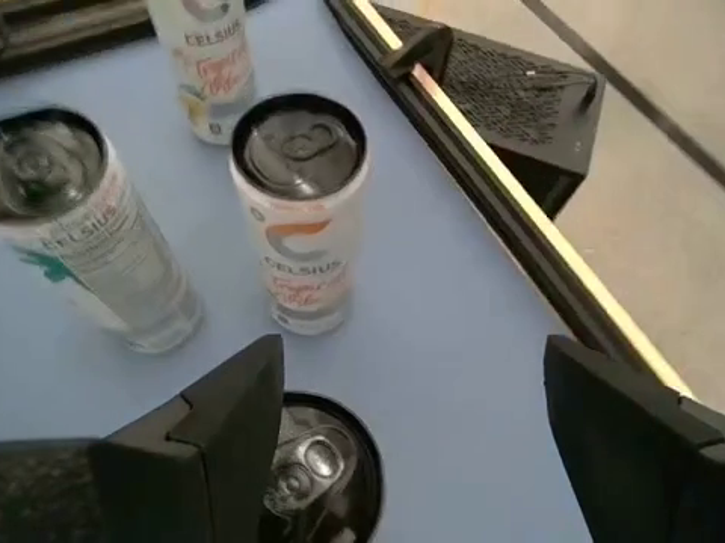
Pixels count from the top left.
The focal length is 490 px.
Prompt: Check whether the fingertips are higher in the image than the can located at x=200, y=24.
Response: no

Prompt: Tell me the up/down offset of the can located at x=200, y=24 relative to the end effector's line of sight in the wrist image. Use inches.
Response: 4 up

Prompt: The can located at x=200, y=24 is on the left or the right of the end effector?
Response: left

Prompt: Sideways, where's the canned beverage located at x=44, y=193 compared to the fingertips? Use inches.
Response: 5 to the left

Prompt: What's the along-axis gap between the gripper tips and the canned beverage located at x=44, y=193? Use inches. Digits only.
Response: 3

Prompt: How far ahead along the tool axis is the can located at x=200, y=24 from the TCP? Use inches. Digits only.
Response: 9

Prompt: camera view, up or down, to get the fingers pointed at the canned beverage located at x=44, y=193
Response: up

